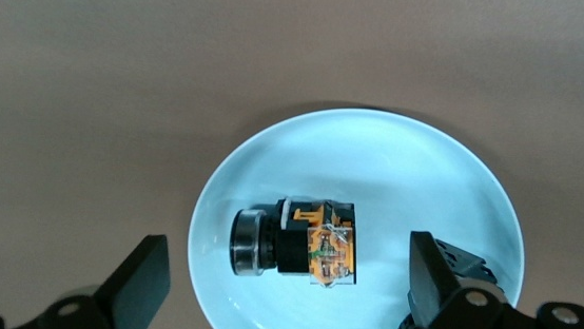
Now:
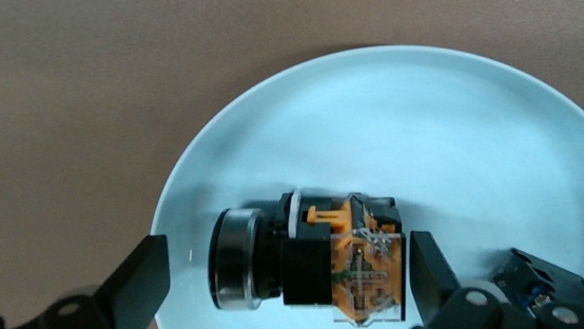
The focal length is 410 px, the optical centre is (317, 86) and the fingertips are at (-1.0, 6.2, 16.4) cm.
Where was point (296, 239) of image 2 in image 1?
[286, 230]
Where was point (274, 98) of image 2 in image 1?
[273, 137]
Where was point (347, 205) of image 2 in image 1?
[321, 208]
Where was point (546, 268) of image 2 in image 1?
[455, 252]
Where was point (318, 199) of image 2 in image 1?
[303, 203]
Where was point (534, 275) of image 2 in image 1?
[445, 256]
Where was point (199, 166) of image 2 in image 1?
[223, 180]
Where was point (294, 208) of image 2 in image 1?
[285, 209]
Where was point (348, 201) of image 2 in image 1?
[322, 206]
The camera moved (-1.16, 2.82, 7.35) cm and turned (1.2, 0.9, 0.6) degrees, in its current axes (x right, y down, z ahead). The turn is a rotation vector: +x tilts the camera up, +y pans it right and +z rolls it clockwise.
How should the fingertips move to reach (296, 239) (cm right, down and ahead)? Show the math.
Same point in image 1: (286, 230)
Lens distortion: small
With the camera's turn undone = (286, 230) rotated by (-1.2, -0.9, -0.6) degrees = (281, 240)
Parallax in x = 281 − 296 = -15 px
Pixels from centre = 281 − 317 = -36 px
Depth = (focal length × move right − pixels from centre × move ahead) / parallax = (410 × (-1.16) − (-36) × 7.35) / (-15) = (-475.6 − (-264.6)) / (-15) = -211 / (-15) = 14.1 cm
Right of the camera = (x − centre x) × depth / focal length = (296 − 317) × 14.1 / 410 = -0.7 cm
Down from the camera = (y − centre y) × depth / focal length = (239 − 86) × 14.1 / 410 = 5.3 cm
From the fingertips = (right, down, depth) − fingertips = (-0.7, 5.3, 14.1) − (-1.0, 6.2, 16.4) = (0.3, -0.9, -2.3) cm
Would closing now pinch that exact spot? maybe
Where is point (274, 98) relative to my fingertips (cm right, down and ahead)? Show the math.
Same point in image 1: (273, 137)
Lens distortion: small
With the camera's turn undone = (273, 137) rotated by (-1.2, -0.9, -0.6) degrees = (267, 146)
Parallax in y = 146 − 98 = 48 px
Pixels from centre = 146 − 86 = 60 px
Depth = (focal length × move down − pixels from centre × move ahead) / parallax = (410 × 2.82 − 60 × 7.35) / 48 = (1156.2 − 441) / 48 = 715.2 / 48 = 14.9 cm
Right of the camera = (x − centre x) × depth / focal length = (274 − 317) × 14.9 / 410 = -1.6 cm
Down from the camera = (y − centre y) × depth / focal length = (98 − 86) × 14.9 / 410 = 0.4 cm
From the fingertips = (right, down, depth) − fingertips = (-1.6, 0.4, 14.9) − (-1.0, 6.2, 16.4) = (-0.6, -5.8, -1.5) cm
Would closing now pinch that exact spot? no
